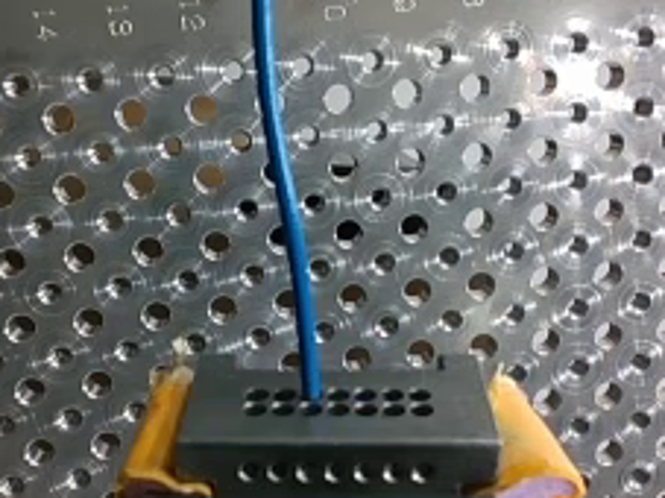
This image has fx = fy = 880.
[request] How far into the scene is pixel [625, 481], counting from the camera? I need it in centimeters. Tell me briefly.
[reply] In this image, the depth of pixel [625, 481] is roughly 29.2 centimeters.
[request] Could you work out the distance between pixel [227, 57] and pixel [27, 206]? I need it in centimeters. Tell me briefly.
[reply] Pixel [227, 57] and pixel [27, 206] sit about 7.2 centimeters from each other.
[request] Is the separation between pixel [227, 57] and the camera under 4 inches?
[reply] no
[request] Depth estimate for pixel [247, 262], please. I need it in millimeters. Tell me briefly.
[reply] The range from the camera to pixel [247, 262] is 265 millimeters.
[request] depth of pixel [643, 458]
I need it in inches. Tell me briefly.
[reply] Measured from the camera, pixel [643, 458] is 11.4 inches away.
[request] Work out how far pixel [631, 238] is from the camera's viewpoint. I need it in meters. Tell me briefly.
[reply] In camera coordinates, pixel [631, 238] has a depth of 0.274 meters.
